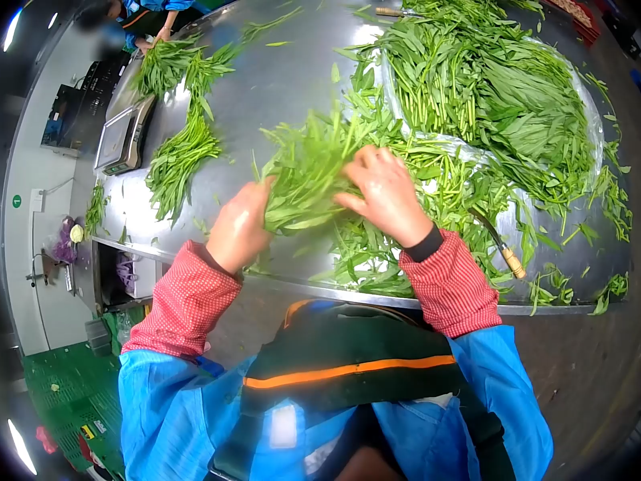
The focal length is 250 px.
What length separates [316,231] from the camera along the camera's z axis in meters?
0.556

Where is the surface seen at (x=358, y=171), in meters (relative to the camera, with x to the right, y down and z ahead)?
(0.051, -0.092, 0.318)

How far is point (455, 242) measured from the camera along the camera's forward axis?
0.919ft

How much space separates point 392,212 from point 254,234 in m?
0.180

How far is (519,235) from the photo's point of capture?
40.7 cm

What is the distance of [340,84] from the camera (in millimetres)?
533

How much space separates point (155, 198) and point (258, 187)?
637mm

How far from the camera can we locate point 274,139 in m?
0.383

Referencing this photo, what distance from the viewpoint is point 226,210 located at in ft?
1.016

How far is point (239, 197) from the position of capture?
12.32 inches

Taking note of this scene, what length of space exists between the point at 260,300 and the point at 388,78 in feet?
4.755

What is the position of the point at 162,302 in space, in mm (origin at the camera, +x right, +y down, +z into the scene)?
(-214, 85, 275)

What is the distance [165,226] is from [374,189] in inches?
29.48

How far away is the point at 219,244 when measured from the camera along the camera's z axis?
30.5 cm

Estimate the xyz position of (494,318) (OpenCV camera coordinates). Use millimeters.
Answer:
(244, 110, 271)

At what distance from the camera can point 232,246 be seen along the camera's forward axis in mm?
300

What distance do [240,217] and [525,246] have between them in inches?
21.96
